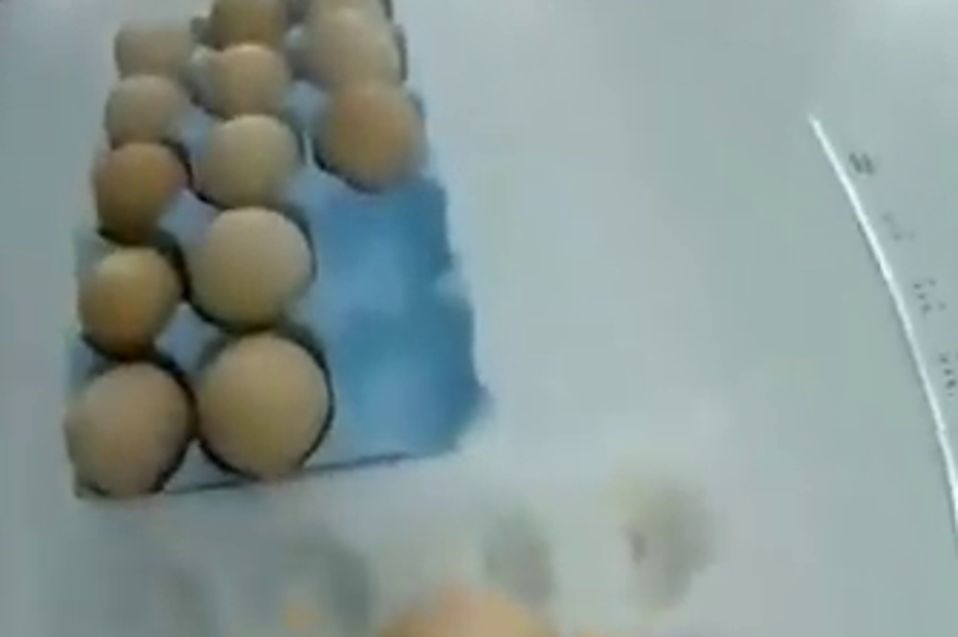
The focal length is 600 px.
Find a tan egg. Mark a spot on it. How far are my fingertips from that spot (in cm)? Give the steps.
Where the fingertips would meet: pixel (522, 612), depth ≈ 12.8 cm
Tan egg: pixel (265, 391), depth ≈ 16.3 cm
Ahead = object depth - fingertip depth = 16.3 - 12.8 = 3.5 cm
Right of the fingertips ≈ -7.0 cm
Down from the fingertips ≈ -4.8 cm
Total distance = √(ahead² + right² + down²) = √(3.5² + (-7.0)² + (-4.8)²) = 9.2 cm
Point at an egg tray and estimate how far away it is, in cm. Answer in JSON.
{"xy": [385, 305], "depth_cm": 19.9}
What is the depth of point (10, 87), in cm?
27.6
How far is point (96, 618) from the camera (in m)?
0.153
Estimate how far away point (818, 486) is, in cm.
20.7
